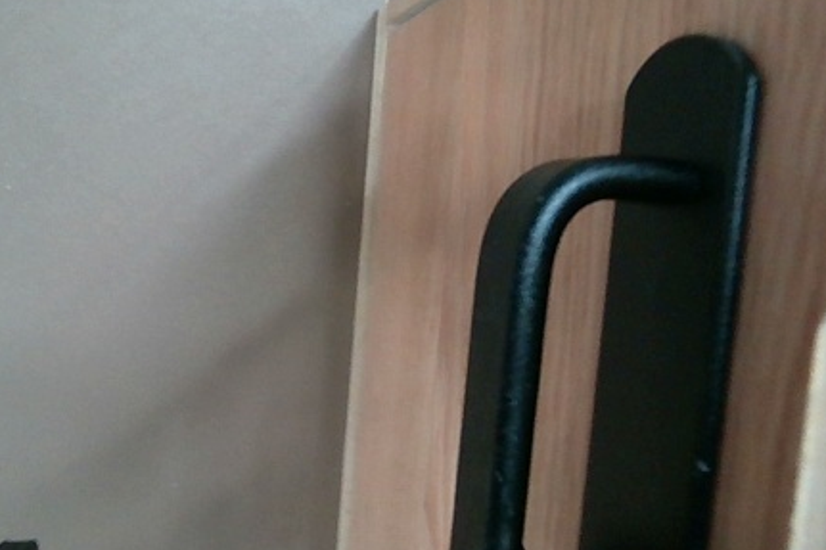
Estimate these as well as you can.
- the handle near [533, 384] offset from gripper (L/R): 2 inches to the right.
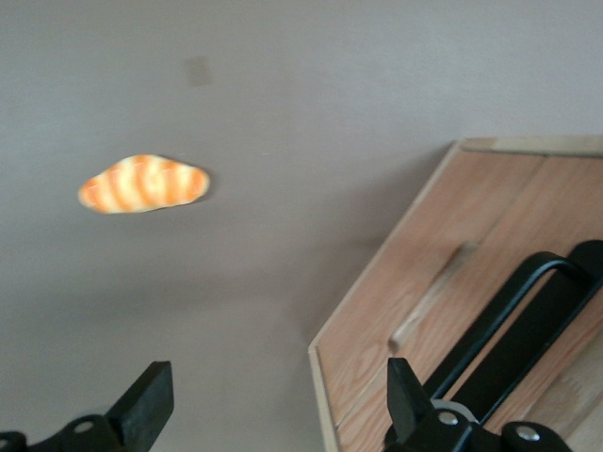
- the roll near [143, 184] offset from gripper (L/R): 6 inches to the left.
